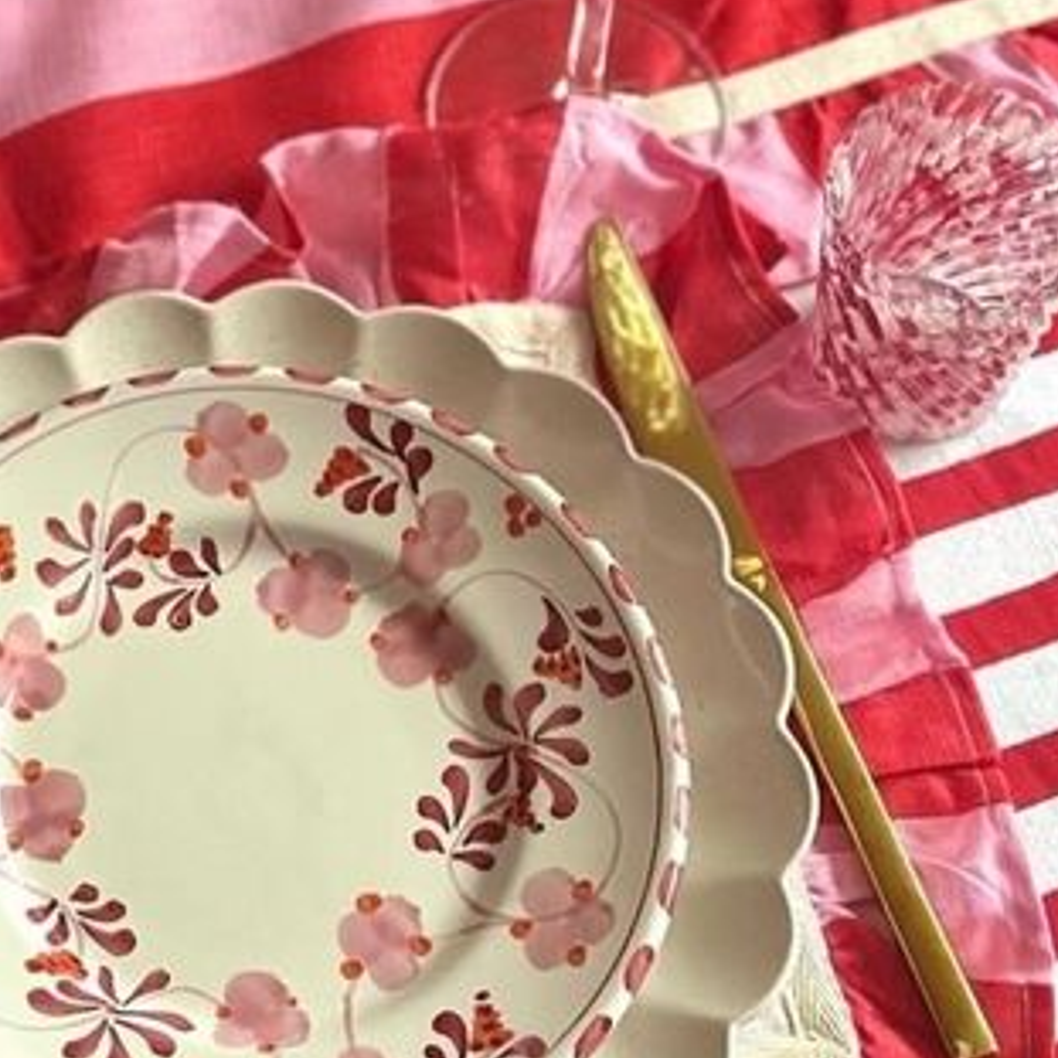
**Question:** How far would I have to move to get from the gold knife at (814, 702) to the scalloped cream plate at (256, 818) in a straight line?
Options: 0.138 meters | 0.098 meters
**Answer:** 0.138 meters

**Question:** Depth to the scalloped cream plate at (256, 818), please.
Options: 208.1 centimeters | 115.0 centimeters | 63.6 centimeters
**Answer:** 115.0 centimeters

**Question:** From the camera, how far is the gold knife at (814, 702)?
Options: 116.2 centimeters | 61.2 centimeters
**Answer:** 116.2 centimeters

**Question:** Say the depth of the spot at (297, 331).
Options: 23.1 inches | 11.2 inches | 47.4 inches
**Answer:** 47.4 inches

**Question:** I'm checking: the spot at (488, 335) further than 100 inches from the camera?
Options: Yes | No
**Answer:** No

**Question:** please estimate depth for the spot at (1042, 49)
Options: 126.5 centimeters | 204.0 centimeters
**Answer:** 126.5 centimeters

